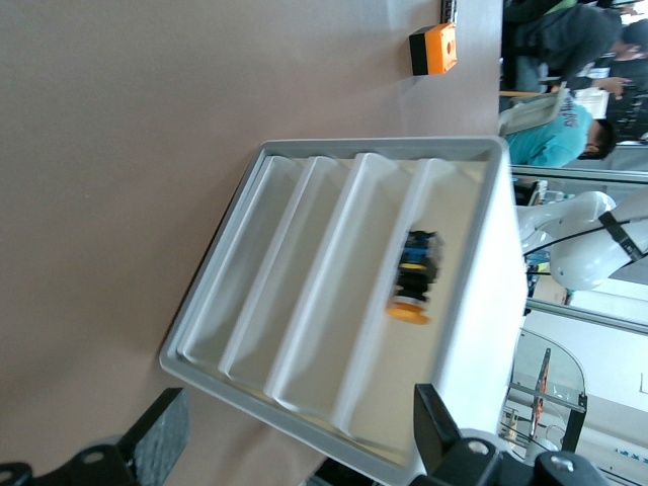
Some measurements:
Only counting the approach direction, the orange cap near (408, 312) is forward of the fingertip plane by seventeen centimetres.
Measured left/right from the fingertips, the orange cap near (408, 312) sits eight centimetres right.
